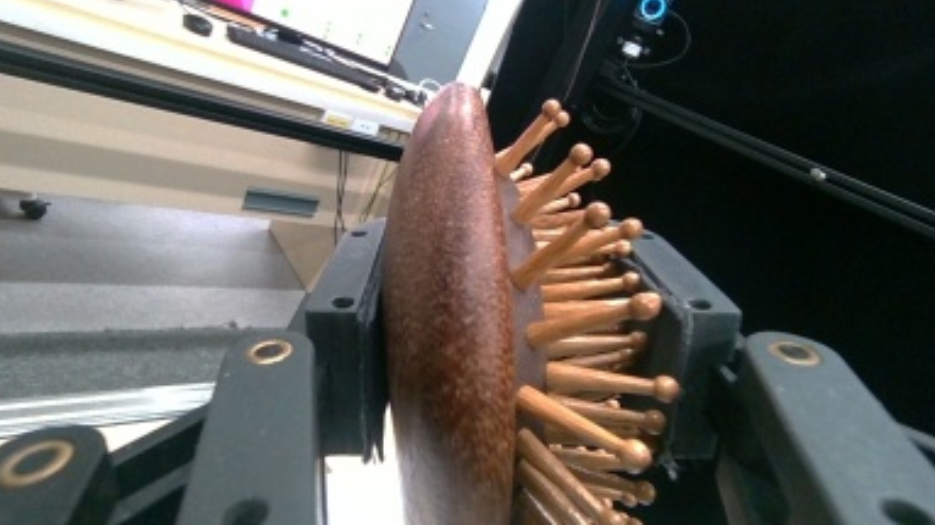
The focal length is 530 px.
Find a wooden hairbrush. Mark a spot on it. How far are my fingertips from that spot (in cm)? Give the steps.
Where the fingertips would meet: at (487, 267), depth: about 11.4 cm
Wooden hairbrush: at (479, 428), depth: about 6.6 cm
Forward = object depth - fingertip depth = 6.6 - 11.4 = -4.8 cm
Right of the fingertips: about -0.5 cm
Down from the fingertips: about 1.7 cm
Distance = sqrt(forward^2 + right^2 + down^2) = sqrt((-4.8)^2 + (-0.5)^2 + 1.7^2) = 5.1 cm
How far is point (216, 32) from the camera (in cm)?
133.9
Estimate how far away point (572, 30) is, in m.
1.28
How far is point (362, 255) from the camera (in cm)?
9.5
